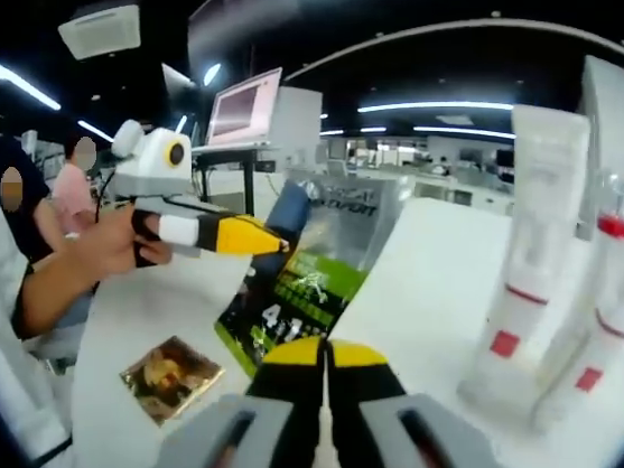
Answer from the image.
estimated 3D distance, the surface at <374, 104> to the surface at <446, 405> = 578 cm.
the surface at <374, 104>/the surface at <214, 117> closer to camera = The surface at <214, 117>.
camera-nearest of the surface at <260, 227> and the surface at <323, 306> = The surface at <323, 306>.
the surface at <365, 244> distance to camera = 14 cm.
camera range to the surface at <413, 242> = 41 cm.
